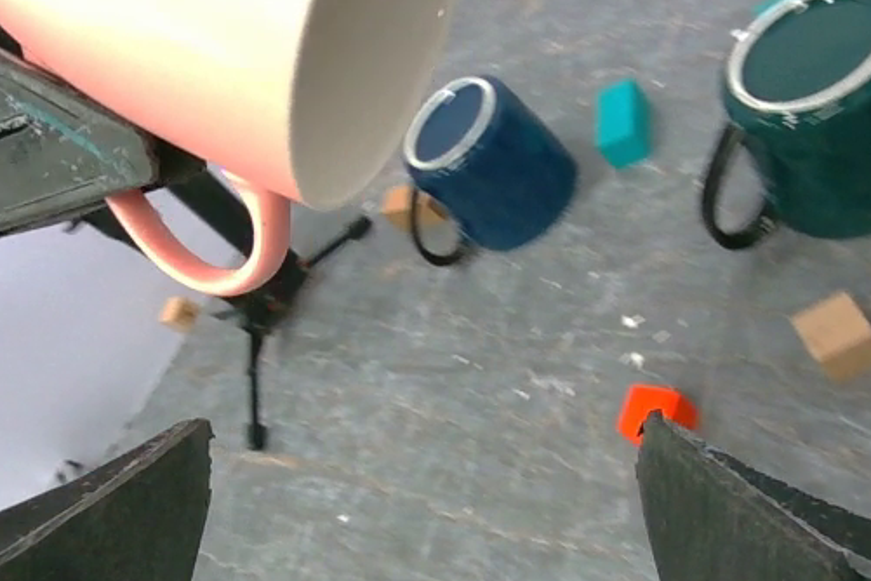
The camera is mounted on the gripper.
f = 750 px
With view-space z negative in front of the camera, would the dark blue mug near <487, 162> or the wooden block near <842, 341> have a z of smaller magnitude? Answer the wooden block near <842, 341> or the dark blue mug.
the wooden block
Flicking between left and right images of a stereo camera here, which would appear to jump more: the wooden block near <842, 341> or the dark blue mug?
the wooden block
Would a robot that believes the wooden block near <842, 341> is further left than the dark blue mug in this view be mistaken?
yes
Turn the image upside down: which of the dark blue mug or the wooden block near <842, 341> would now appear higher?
the wooden block
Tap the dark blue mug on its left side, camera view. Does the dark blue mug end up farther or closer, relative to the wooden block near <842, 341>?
closer
